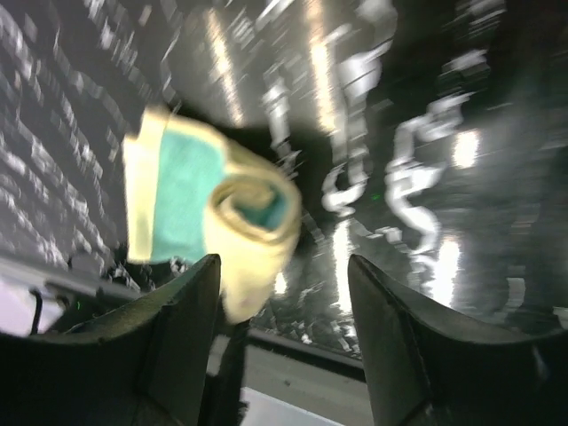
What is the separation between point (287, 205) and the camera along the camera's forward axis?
19.9 cm

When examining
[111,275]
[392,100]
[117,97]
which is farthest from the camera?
[111,275]

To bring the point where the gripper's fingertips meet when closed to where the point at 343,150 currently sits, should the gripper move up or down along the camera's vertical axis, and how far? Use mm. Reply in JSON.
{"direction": "up", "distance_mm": 56}

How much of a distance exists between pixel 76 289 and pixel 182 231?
0.381 m

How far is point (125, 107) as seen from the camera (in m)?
0.239

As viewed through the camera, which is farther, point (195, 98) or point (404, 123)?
point (195, 98)

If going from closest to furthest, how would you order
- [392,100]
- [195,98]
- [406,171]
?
[392,100], [406,171], [195,98]

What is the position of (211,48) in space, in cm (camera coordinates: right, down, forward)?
(-4.0, -9.0, 18.4)

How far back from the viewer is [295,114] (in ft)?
0.620

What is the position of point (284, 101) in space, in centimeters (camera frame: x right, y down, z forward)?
(-0.2, -6.2, 18.7)

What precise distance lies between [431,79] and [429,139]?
0.029 metres

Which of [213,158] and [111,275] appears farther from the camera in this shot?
[111,275]

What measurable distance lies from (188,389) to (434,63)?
0.155 meters

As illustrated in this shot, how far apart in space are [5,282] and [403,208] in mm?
796

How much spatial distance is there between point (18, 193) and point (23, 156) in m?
0.085

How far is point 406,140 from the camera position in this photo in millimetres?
173

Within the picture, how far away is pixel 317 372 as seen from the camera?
1.212 ft

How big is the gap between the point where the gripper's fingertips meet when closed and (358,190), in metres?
0.077

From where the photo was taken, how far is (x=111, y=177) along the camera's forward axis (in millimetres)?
299

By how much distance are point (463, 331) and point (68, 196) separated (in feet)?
1.272

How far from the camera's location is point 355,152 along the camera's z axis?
0.617ft

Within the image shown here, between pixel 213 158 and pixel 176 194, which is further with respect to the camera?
pixel 176 194

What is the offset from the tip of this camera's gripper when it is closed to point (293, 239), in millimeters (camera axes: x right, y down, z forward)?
(5, -7, 45)

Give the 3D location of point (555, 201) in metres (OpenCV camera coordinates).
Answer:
(0.126, -0.007, 0.161)

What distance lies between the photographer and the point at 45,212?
0.401 meters

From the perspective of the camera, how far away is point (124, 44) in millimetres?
206

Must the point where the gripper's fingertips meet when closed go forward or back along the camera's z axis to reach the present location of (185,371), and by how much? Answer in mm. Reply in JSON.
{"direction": "back", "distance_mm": 49}
